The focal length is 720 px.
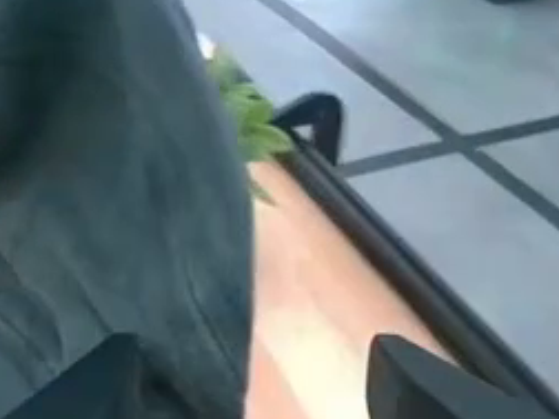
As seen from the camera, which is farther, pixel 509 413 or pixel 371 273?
pixel 371 273

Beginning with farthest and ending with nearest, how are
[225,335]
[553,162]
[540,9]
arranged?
[540,9] > [553,162] > [225,335]

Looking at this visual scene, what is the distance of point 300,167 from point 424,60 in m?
2.345

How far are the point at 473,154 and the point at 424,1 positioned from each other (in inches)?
48.78

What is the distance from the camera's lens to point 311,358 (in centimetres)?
42.3

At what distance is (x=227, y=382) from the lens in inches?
4.28

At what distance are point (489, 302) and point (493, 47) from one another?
4.882 feet

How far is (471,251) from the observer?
1900mm

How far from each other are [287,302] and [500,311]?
138.2cm

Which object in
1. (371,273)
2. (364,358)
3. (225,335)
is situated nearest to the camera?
(225,335)

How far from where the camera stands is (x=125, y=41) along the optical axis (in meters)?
0.110

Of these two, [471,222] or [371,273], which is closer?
[371,273]

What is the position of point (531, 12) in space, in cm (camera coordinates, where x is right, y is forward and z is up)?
(105.1, 328.1, 83.1)

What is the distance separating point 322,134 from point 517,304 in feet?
4.216

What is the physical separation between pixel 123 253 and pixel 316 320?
34.1cm

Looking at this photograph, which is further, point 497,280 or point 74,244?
point 497,280

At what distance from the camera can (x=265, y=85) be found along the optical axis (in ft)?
8.278

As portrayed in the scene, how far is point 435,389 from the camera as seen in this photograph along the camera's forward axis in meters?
0.087

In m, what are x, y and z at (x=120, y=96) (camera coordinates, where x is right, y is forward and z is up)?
(-0.025, 0.112, 0.018)

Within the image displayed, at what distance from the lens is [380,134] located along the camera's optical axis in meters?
2.323

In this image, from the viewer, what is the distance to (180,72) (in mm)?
108

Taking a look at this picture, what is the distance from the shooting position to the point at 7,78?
0.379 ft

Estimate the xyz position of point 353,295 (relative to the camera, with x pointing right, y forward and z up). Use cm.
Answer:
(4.6, 47.0, -5.6)
